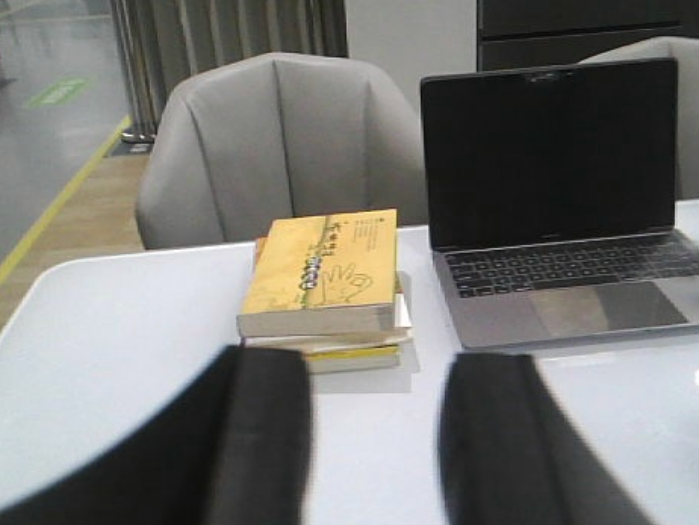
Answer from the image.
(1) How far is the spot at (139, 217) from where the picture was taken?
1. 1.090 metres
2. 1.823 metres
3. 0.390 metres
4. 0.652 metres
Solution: 1. 1.090 metres
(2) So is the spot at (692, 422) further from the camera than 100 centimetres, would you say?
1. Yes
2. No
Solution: 2. No
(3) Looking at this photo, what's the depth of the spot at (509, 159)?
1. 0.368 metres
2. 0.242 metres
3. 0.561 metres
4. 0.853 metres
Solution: 4. 0.853 metres
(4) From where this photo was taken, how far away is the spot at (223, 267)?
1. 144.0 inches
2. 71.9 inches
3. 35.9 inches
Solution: 3. 35.9 inches
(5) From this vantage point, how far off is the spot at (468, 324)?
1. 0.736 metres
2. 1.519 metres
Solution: 1. 0.736 metres
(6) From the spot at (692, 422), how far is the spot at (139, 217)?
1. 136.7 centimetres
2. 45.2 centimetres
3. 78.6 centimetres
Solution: 3. 78.6 centimetres
